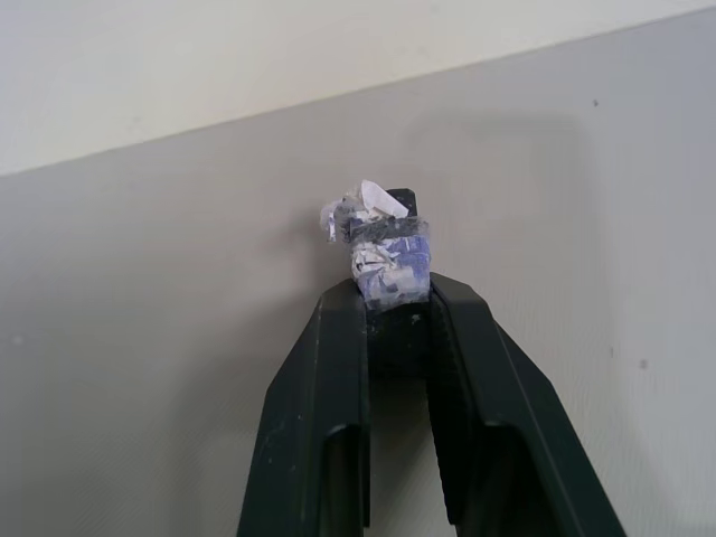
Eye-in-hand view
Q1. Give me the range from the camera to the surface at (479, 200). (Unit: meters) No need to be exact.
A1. approx. 0.11 m

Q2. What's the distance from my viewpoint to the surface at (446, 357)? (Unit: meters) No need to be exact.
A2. approx. 0.07 m

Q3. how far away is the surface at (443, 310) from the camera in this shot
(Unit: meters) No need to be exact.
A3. approx. 0.08 m

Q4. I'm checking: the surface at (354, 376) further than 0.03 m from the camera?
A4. yes

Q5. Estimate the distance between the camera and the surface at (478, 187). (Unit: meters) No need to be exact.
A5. approx. 0.11 m

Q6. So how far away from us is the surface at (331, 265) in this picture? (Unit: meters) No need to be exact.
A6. approx. 0.11 m

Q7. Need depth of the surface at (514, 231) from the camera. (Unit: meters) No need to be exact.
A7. approx. 0.11 m

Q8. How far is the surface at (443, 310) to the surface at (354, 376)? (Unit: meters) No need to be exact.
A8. approx. 0.02 m

